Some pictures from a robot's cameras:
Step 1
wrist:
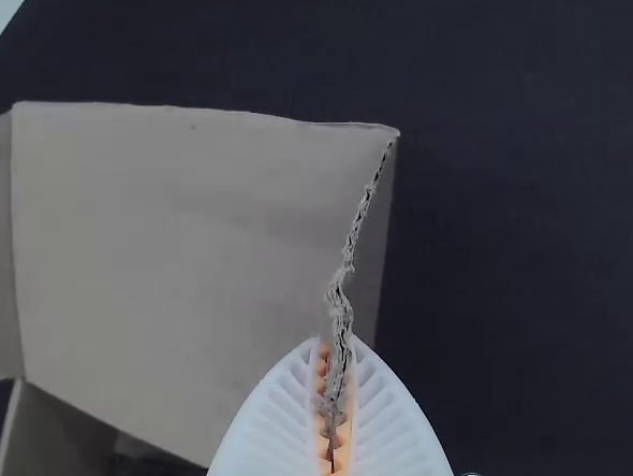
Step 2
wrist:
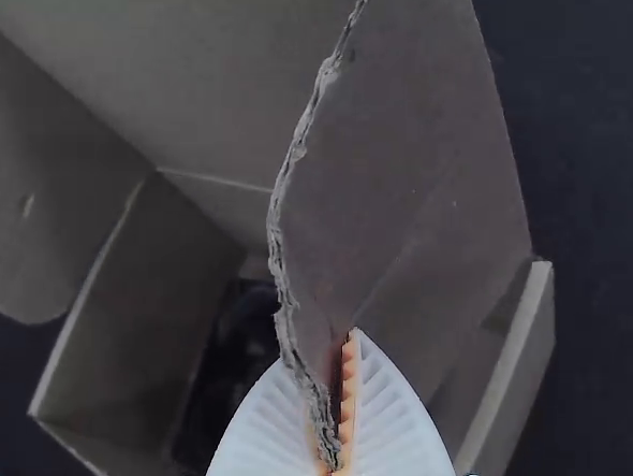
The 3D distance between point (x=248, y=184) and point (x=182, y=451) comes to 13.0 cm.
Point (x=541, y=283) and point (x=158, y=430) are 20.5 cm apart.
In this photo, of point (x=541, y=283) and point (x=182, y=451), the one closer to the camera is point (x=541, y=283).
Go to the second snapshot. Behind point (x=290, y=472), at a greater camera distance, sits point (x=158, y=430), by 16.9 cm.
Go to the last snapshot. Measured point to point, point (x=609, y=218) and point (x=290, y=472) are 20.5 cm apart.
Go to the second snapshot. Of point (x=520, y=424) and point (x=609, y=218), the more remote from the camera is point (x=609, y=218).
